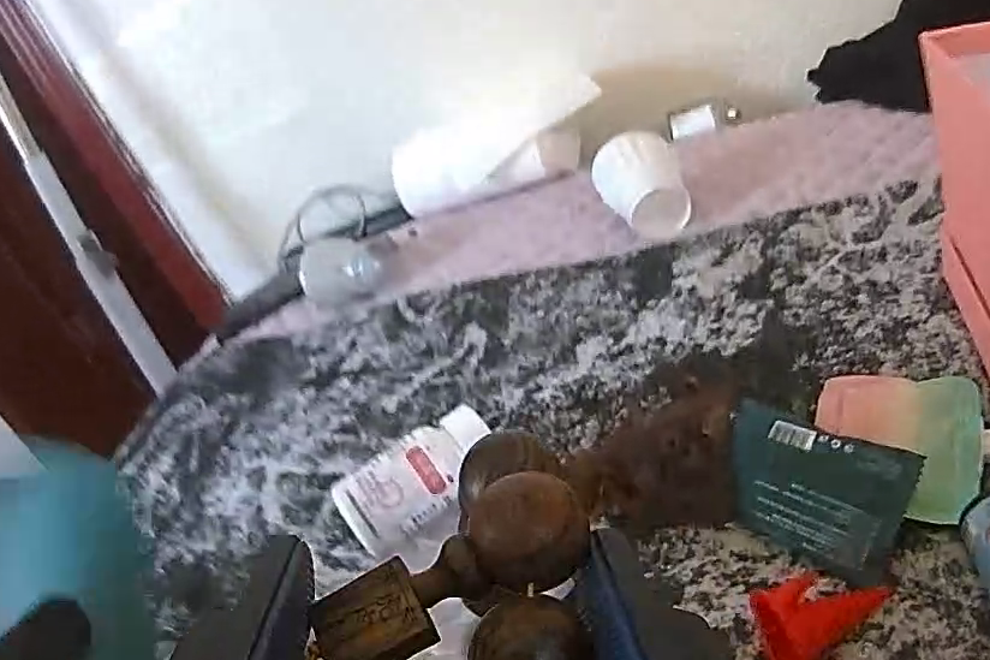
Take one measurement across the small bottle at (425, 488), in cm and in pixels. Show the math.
True span ≈ 4.1 cm
Opposite edges: (396, 443), (444, 516)
Span in pixels = sqrt((444 - 396)^2 + (516 - 443)^2) = 87 px
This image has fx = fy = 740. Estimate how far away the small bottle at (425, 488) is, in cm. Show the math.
Distance from the camera = focal length * true span / span in pixels = 740 * 4.1 / 87 = 34.9 cm
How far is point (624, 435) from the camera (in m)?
0.325
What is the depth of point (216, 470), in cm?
48.7
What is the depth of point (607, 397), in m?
0.363
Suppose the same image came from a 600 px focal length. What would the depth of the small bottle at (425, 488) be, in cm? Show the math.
Distance from the camera = focal length * true span / span in pixels = 600 * 4.1 / 87 = 28.3 cm
